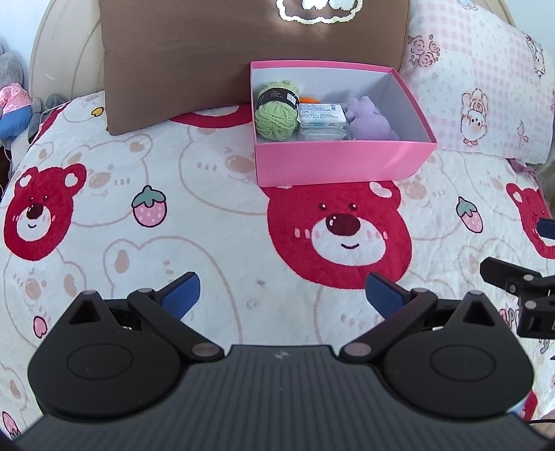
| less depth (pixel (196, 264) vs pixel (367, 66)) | Pixel (196, 264). |
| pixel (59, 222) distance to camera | 34.6 cm. |
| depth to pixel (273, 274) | 35.2 cm. |
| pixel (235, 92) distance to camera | 46.4 cm. |
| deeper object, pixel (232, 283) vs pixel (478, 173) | Pixel (478, 173). |
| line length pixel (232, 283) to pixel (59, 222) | 34.8 cm. |
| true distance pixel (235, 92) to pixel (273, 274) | 34.9 cm. |
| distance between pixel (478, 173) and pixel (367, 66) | 34.4 cm. |
